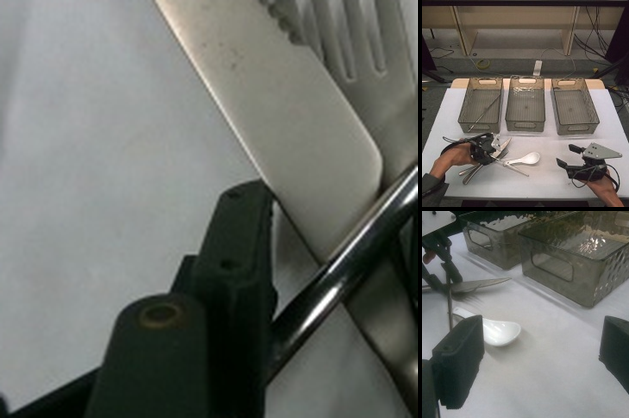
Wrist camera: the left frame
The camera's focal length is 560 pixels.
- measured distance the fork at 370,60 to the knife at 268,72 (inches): 1
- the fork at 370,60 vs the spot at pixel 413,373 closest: spot at pixel 413,373
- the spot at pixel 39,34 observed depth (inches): 5
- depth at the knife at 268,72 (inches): 4
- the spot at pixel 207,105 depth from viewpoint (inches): 5
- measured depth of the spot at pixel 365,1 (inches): 4
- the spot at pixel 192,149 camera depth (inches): 5
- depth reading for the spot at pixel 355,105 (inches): 4
